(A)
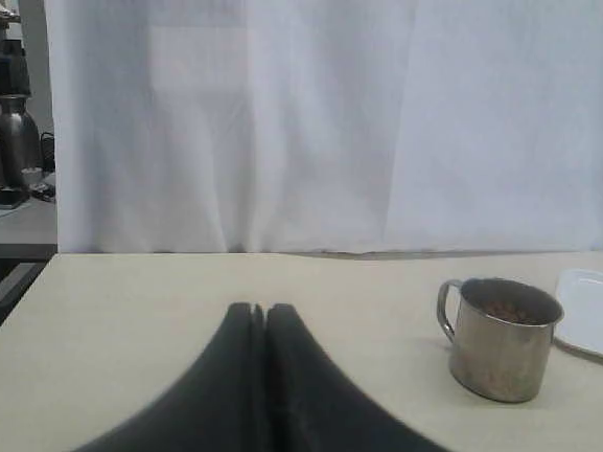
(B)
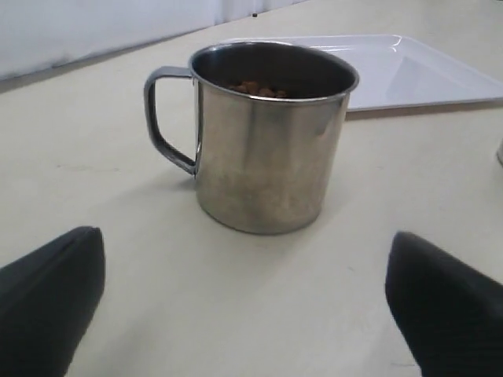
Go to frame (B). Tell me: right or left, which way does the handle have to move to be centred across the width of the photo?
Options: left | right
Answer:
right
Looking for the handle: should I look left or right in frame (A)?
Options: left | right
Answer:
right
